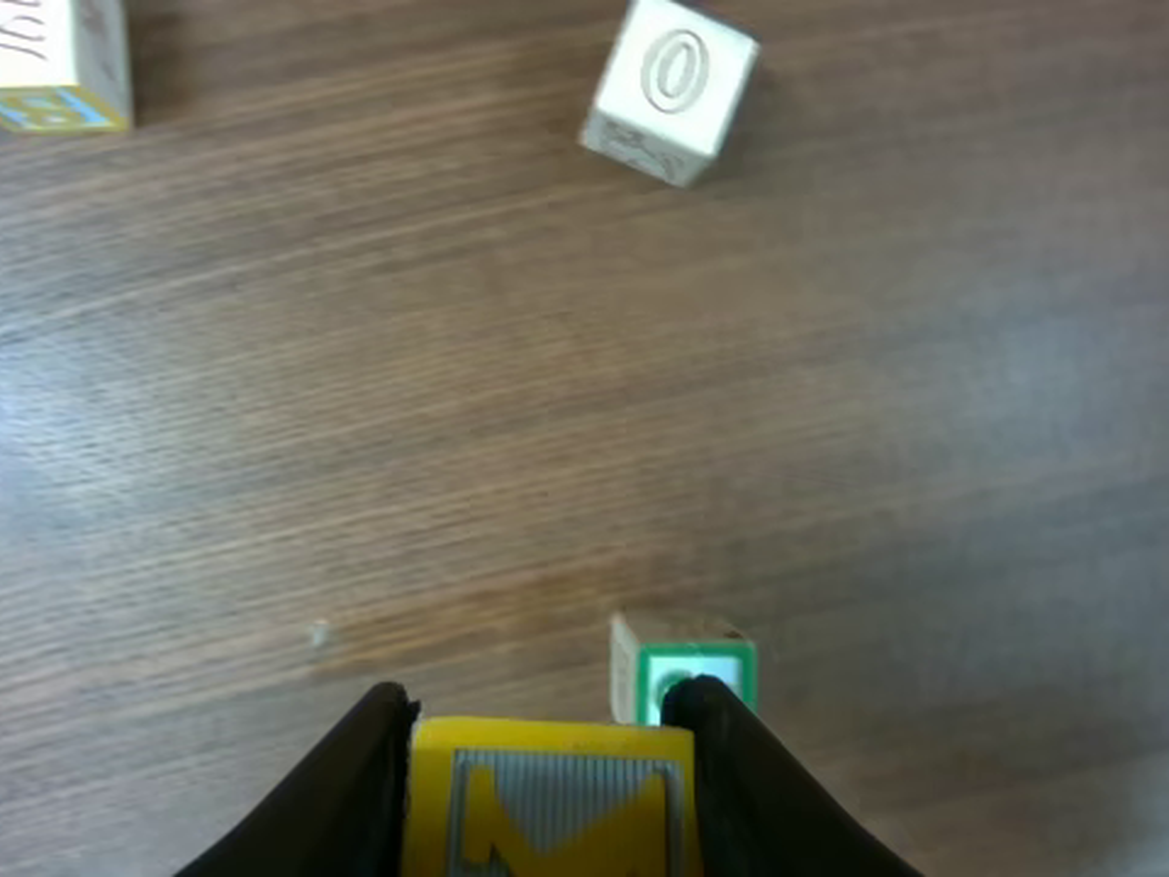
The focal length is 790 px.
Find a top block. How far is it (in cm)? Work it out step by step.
Position in the image: (680, 64)
Opposite edges: (606, 66), (730, 116)
Span in the image = √((730 − 606)² + (116 − 66)²) = 134 px
Actual span ≈ 3.1 cm
Depth = focal length × actual span ÷ span in the image = 790 × 3.1 ÷ 134 = 18.3 cm
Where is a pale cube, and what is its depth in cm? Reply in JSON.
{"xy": [30, 62], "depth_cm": 17.0}
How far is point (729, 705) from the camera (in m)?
0.08
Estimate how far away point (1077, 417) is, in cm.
22.7
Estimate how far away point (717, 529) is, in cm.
22.0
